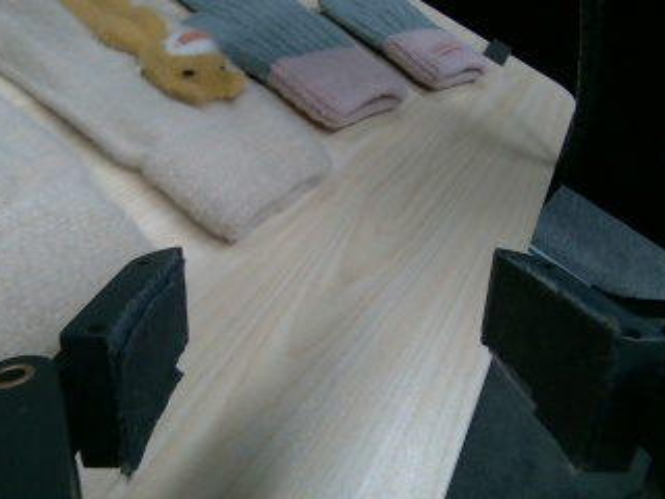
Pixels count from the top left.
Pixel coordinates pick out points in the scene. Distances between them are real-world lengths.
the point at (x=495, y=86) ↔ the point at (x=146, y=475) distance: 37.0 cm.
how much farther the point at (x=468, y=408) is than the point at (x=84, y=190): 2.5 cm.
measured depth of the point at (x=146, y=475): 12.1 cm.
